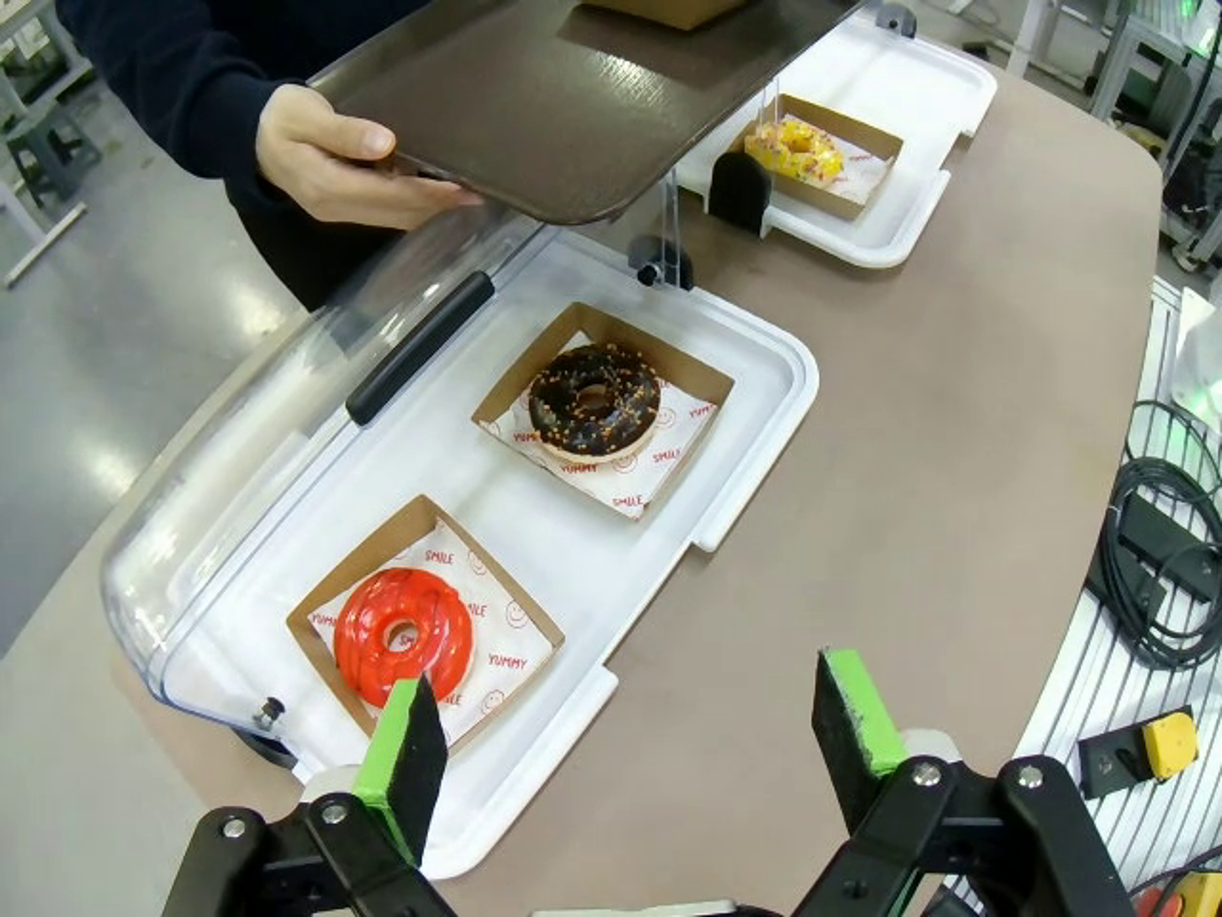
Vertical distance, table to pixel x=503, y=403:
2.5 centimetres
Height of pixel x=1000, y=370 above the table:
0.0 centimetres
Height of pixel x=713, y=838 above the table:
0.0 centimetres
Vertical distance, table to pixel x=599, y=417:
3.4 centimetres
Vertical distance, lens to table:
44.4 centimetres
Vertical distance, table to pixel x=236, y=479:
17.9 centimetres
